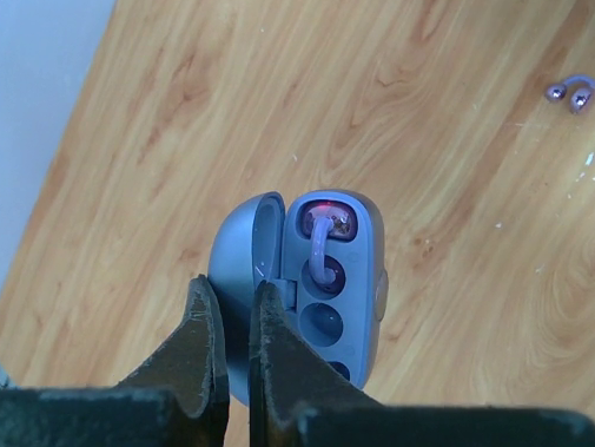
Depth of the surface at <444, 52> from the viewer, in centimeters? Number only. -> 40.4
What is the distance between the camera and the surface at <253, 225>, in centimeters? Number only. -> 13.5
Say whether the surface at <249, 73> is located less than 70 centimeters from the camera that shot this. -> Yes.
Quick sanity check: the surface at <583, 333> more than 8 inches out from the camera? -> Yes.
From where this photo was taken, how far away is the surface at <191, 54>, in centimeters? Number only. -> 50.9
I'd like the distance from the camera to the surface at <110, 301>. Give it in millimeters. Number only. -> 546
